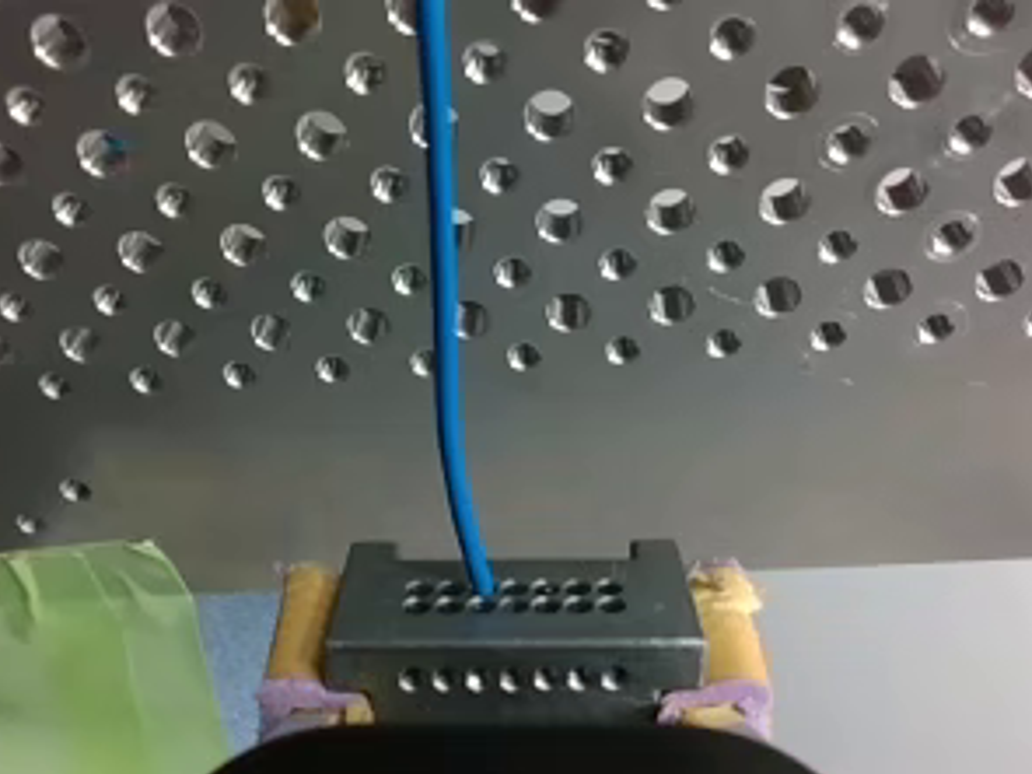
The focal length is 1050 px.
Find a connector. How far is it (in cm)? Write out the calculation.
Location: (512, 639)
Opposite edges: (327, 630), (701, 630)
Size in pixels = 701 - 327 = 374 px
Real size ≈ 4.0 cm
Distance = focal length · real size / size in pixels = 1050 · 4.0 / 374 = 11.2 cm
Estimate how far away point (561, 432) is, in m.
0.226
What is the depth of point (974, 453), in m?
0.224
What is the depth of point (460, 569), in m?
0.122
